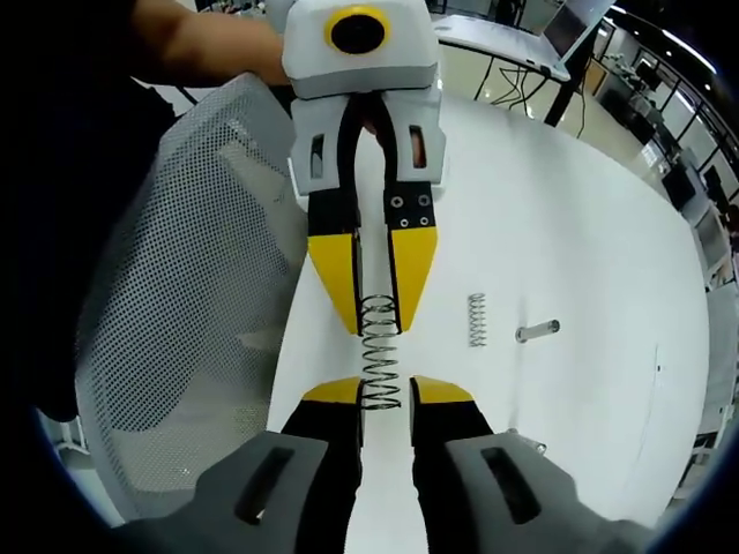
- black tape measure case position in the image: not in the image
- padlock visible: no
